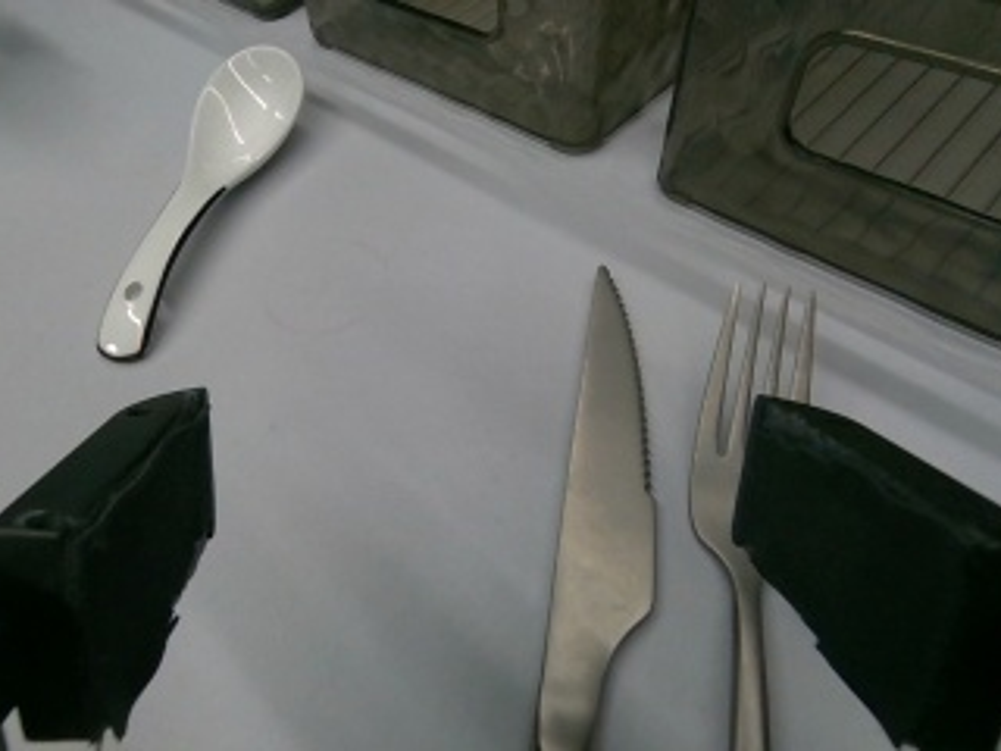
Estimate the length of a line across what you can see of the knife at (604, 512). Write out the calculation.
True size ≈ 1.9 cm
Endpoints: (565, 507), (652, 518)
Size in pixels = √((652 − 565)² + (518 − 507)²) = 88 px
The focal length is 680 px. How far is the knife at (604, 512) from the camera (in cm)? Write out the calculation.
Depth = focal length × true size / size in pixels = 680 × 1.9 / 88 = 14.7 cm
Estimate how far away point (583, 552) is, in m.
0.149
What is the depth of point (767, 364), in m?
0.172
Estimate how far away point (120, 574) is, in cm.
7.0
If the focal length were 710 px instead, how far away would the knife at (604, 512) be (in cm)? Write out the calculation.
Depth = focal length × true size / size in pixels = 710 × 1.9 / 88 = 15.3 cm
